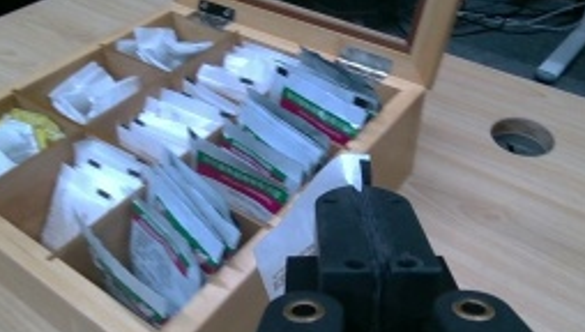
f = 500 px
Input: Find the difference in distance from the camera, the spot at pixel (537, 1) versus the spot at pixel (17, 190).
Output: approximately 68.3 inches
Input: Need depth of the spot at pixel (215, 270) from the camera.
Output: approximately 8.5 inches
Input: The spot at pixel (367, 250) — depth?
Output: approximately 3.3 inches
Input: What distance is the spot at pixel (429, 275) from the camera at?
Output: approximately 3.0 inches
